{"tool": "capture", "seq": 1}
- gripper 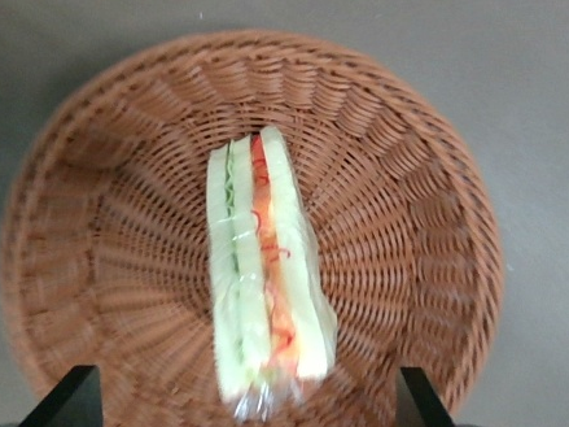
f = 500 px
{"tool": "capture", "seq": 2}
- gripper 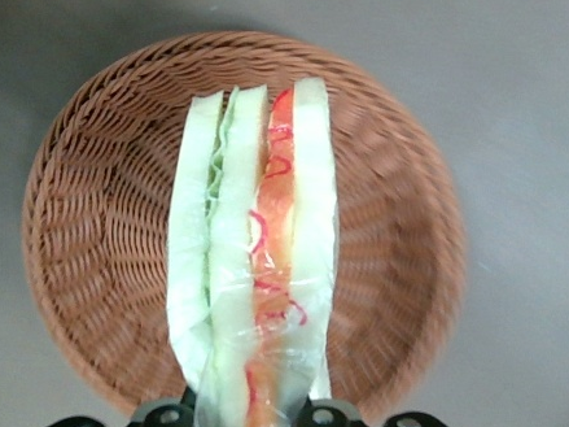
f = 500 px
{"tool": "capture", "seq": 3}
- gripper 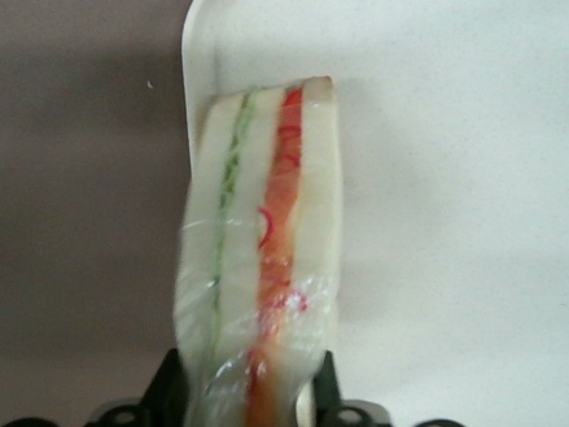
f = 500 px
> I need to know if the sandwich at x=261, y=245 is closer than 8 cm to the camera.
no
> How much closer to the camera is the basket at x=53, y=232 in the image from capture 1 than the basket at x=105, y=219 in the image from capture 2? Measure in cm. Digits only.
7.1
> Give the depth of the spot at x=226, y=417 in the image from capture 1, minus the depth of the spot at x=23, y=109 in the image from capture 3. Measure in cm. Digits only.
13.7
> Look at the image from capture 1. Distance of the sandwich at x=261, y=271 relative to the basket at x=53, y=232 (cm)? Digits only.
14.4
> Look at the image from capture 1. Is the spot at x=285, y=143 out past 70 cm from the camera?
no
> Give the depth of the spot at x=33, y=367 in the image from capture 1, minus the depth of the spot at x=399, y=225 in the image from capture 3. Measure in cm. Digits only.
8.1
